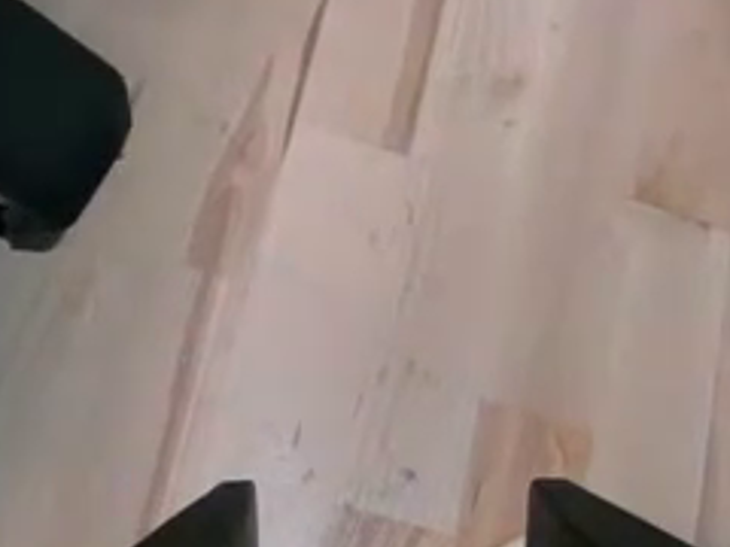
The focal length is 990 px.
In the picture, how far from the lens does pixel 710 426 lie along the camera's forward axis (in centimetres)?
36.1

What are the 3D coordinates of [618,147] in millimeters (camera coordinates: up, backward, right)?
(48, -389, 97)

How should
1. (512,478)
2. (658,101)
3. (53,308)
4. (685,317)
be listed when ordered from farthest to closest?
(658,101)
(685,317)
(512,478)
(53,308)

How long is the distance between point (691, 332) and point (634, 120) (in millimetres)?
87

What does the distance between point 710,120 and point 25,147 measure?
327 millimetres

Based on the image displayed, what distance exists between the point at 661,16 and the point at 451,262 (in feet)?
0.480

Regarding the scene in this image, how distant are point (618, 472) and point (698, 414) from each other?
0.040 metres

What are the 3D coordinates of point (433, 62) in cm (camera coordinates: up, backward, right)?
(7.9, -38.0, 2.5)

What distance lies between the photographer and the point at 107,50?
1.143 feet

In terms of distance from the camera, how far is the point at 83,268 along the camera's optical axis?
322 mm

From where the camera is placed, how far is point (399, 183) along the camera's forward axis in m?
0.361

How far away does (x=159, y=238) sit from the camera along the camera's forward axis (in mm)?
331

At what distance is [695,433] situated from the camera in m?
0.359

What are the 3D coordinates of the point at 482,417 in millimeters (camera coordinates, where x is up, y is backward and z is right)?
(-50, -340, 40)

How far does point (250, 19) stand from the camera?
366 mm

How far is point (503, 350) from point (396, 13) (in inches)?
5.32

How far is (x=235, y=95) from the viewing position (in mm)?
355

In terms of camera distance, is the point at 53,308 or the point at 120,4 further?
the point at 120,4

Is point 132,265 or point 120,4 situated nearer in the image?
point 132,265

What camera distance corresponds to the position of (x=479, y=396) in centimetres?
34.2

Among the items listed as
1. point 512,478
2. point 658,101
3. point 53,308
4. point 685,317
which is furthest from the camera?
point 658,101

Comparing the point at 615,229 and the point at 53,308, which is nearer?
the point at 53,308

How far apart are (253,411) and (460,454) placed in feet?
0.236
